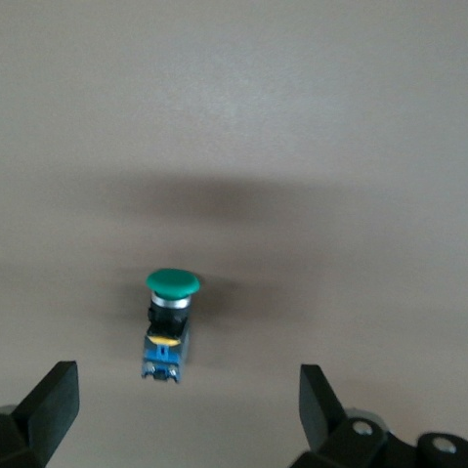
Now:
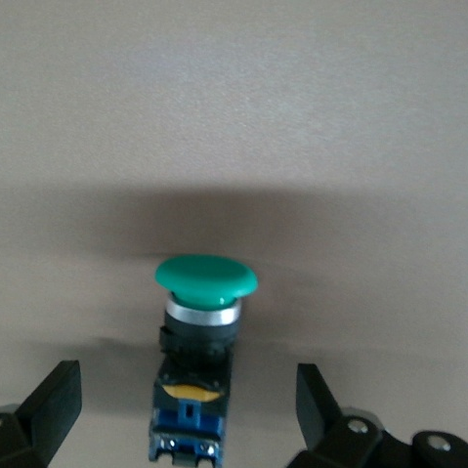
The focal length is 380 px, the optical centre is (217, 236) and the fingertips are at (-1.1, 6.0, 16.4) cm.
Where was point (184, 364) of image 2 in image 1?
[160, 326]
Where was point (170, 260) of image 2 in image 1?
[154, 272]
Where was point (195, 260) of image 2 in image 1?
[168, 273]
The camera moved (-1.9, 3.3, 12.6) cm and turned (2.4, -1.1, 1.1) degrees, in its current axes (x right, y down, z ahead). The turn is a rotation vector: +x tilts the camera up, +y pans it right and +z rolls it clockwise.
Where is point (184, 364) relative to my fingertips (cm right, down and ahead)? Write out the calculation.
Match in image 1: (160, 326)
Lens distortion: small, but the parallax is too slight for a reliable depth
Estimated depth ~ 13.6 cm
Right of the camera = (x - centre x) * depth / focal length = (184 - 217) * 13.6 / 380 = -1.2 cm
Down from the camera = (y - centre y) * depth / focal length = (364 - 236) * 13.6 / 380 = 4.6 cm
Offset = (right, down, depth) - fingertips = (-1.2, 4.6, 13.6) - (-1.1, 6.0, 16.4) = (-0.1, -1.4, -2.8) cm
Is that point where the fingertips would close? maybe
